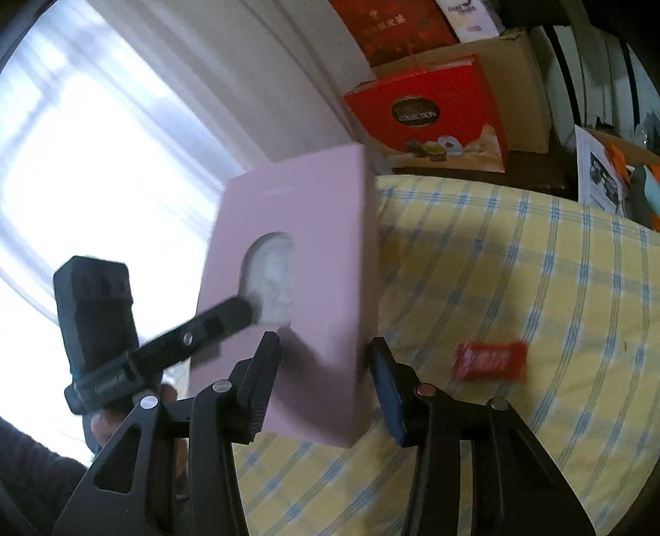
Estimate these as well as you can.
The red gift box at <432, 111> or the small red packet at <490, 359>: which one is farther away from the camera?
The red gift box
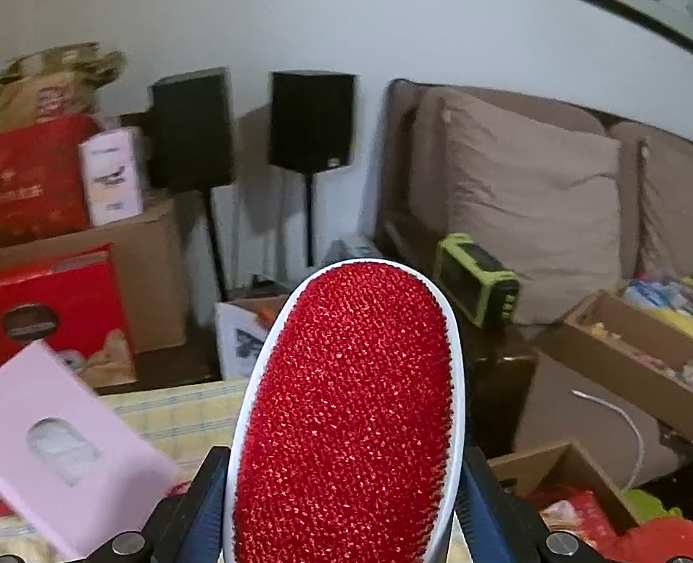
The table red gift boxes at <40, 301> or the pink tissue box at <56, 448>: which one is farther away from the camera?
The table red gift boxes
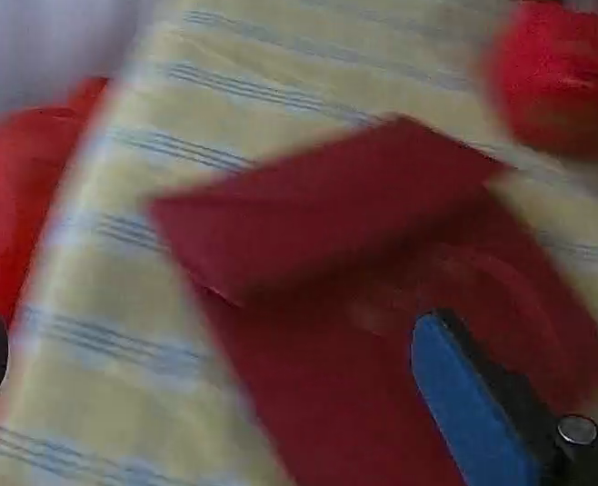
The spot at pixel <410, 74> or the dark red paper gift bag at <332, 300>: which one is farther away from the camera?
The spot at pixel <410, 74>
